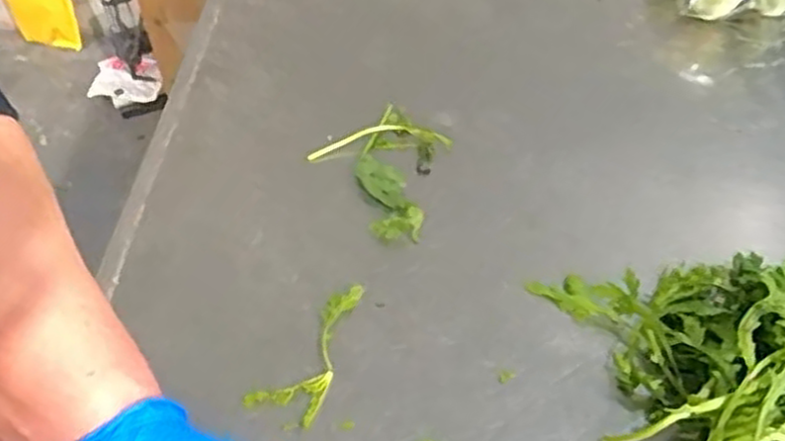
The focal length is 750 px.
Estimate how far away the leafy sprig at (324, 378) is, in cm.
52.7
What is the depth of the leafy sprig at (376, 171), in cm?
63.4
